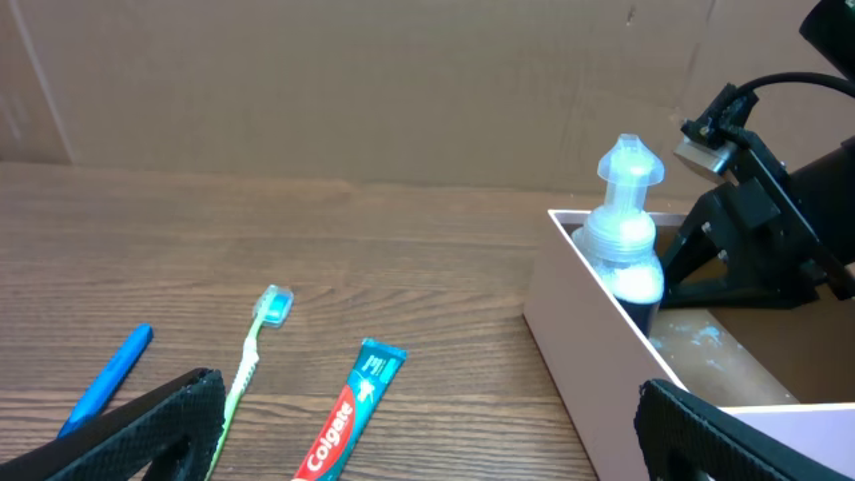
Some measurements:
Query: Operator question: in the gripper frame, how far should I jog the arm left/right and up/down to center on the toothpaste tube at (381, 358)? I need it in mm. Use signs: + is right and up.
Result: (-34, -142)
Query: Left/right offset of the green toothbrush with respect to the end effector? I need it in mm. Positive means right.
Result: -128
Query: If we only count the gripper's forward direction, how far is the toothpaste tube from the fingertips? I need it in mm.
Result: 175
